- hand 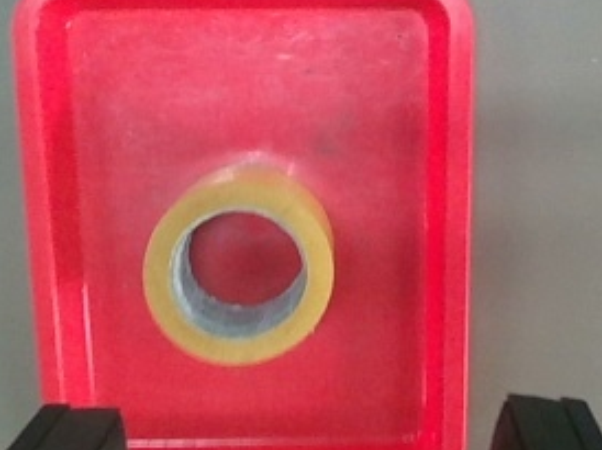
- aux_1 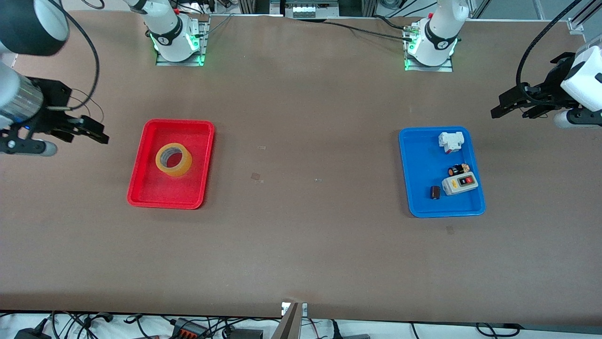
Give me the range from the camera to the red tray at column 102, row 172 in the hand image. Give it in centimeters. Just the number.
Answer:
54.0
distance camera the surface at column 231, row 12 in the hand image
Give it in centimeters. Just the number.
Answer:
50.7
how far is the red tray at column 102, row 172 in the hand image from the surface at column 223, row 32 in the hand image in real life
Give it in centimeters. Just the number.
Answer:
11.7
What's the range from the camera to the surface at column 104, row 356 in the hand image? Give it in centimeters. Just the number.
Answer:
57.4
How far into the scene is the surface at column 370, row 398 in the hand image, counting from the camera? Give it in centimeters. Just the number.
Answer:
57.3
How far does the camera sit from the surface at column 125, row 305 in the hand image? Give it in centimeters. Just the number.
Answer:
56.5
